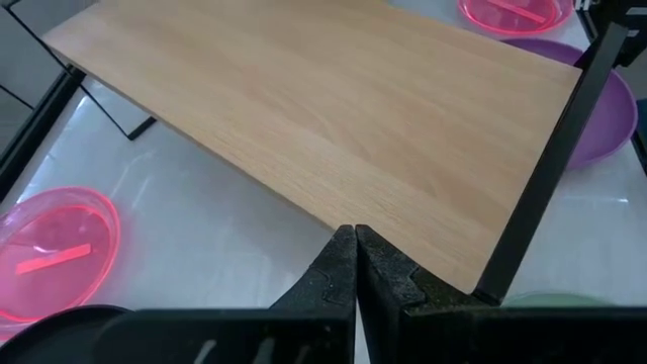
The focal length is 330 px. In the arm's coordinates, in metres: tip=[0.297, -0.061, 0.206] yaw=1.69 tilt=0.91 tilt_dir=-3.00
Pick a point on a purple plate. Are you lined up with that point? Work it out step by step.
Purple plate: pixel (610, 127)
Going straight down, the gripper lands at: (350, 295)
Offset right in the picture ~ 0.300 m
Offset up in the picture ~ 0.202 m
Picture right, in the arm's axes = (cos(yaw), sin(yaw)) = (cos(1.69), sin(1.69)) = (-0.119, 0.993)
Picture up, in the arm's axes = (-sin(yaw), cos(yaw)) = (-0.993, -0.119)
Move = offset right * picture right + offset up * picture up = 0.300 * (-0.119, 0.993) + 0.202 * (-0.993, -0.119) = (-0.236, 0.274) m
Target = tip + move = (0.297, -0.061) + (-0.236, 0.274) = (0.061, 0.213) m
Length of the move = sqrt((-0.236)**2 + 0.274**2) = 0.362 m
Lined up (within 0.02 m)? 0.362 >= 0.02, so no
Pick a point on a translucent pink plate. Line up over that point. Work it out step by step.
Translucent pink plate: pixel (59, 231)
Going straight down, the gripper lands at: (350, 295)
Offset right in the picture ~ -0.318 m
Offset up in the picture ~ 0.109 m
Picture right, in the arm's axes = (cos(yaw), sin(yaw)) = (cos(1.69), sin(1.69)) = (-0.119, 0.993)
Picture up, in the arm's axes = (-sin(yaw), cos(yaw)) = (-0.993, -0.119)
Move = offset right * picture right + offset up * picture up = -0.318 * (-0.119, 0.993) + 0.109 * (-0.993, -0.119) = (-0.070, -0.329) m
Target = tip + move = (0.297, -0.061) + (-0.070, -0.329) = (0.227, -0.390) m
Length of the move = sqrt((-0.070)**2 + (-0.329)**2) = 0.336 m
Lined up before moving (within 0.02 m)? 0.336 >= 0.02, so no
